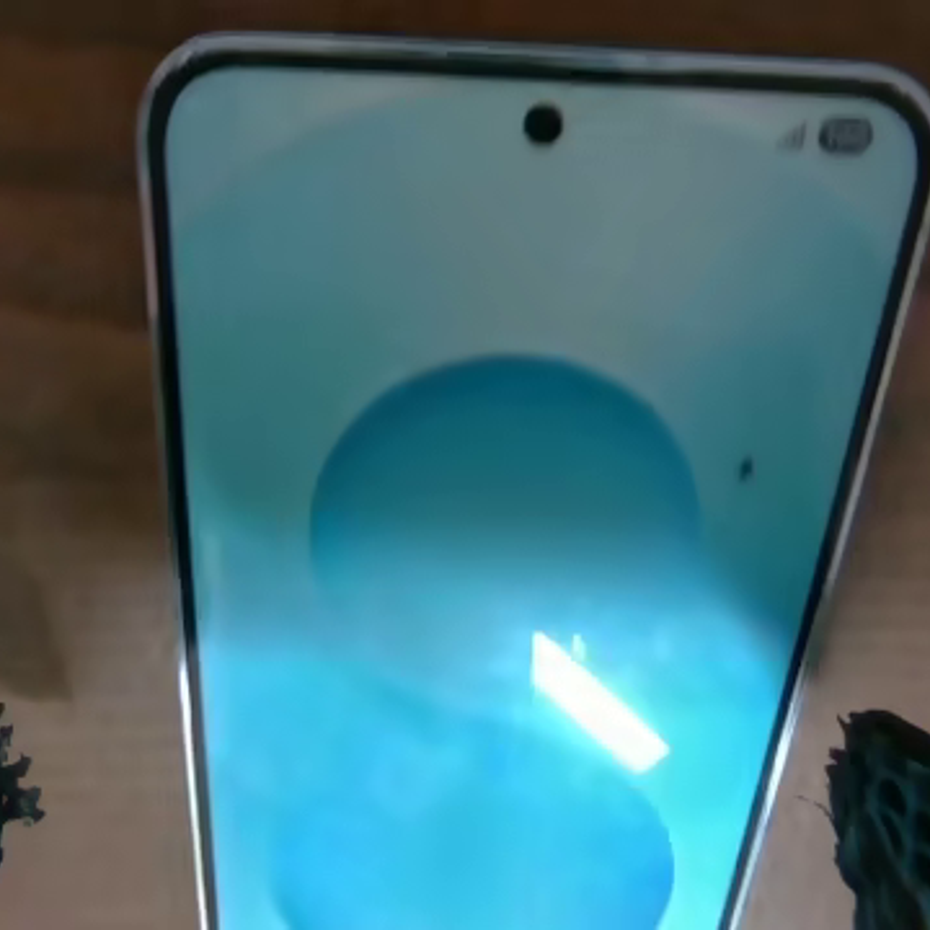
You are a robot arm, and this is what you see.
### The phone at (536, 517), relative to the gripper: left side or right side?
The answer is right.

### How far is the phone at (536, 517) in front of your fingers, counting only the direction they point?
Around 0.2 inches forward.

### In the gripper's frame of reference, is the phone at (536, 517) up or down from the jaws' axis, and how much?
You need 1.1 inches up.

